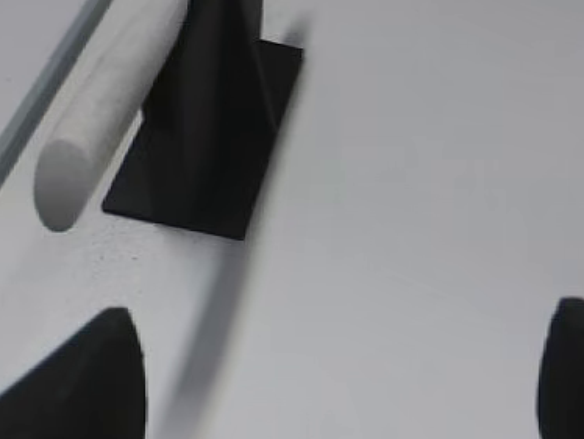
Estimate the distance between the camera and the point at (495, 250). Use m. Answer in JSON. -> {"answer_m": 0.421}
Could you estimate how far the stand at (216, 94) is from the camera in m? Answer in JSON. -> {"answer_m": 0.401}
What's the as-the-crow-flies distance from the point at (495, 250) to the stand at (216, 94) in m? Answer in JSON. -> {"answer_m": 0.175}
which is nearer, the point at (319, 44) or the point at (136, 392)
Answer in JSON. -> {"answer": "point at (136, 392)"}
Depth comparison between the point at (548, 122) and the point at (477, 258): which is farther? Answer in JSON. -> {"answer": "point at (548, 122)"}
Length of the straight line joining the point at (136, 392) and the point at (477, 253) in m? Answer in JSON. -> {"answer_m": 0.329}
